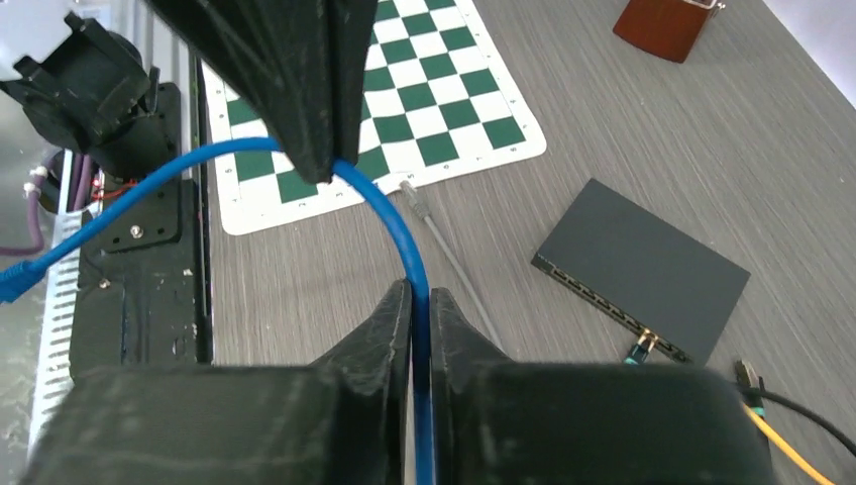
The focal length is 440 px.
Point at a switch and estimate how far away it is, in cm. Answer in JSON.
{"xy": [646, 263], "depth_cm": 37.9}
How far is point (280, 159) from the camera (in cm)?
44.7
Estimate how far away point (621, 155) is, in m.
0.455
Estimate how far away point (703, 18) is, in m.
0.465
